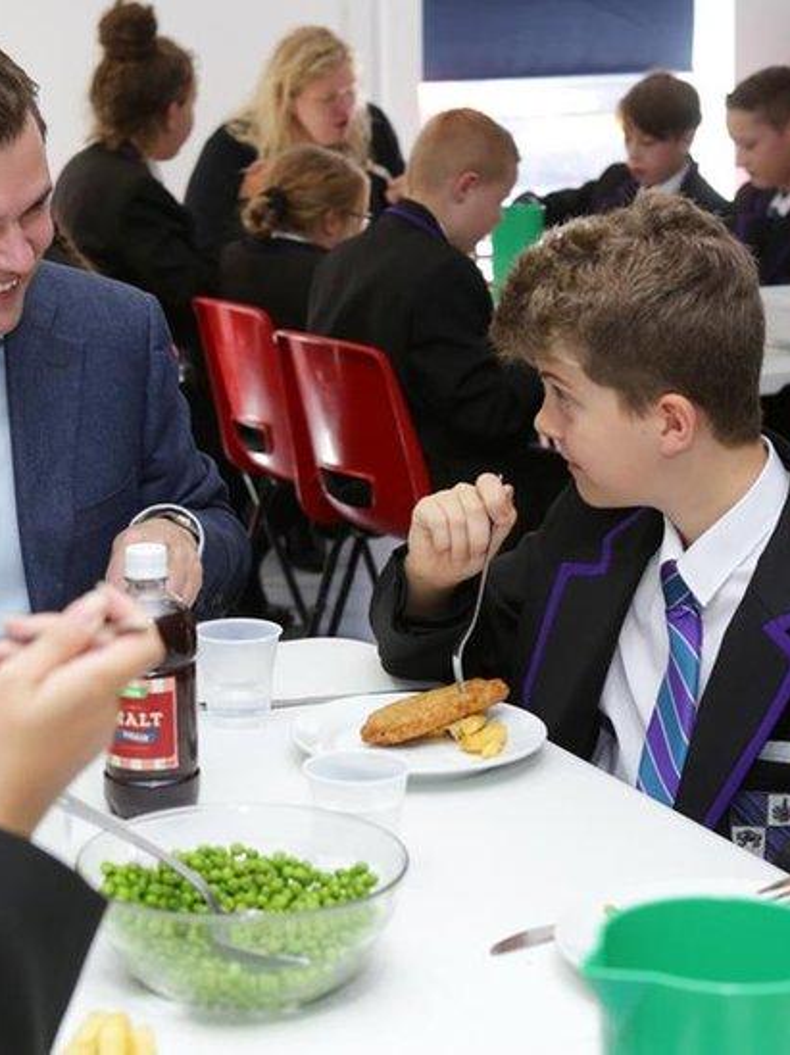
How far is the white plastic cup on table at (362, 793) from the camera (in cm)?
169.0
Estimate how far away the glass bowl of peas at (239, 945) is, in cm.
137.7
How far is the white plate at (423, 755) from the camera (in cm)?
193.8
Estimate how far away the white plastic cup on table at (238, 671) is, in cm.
206.4
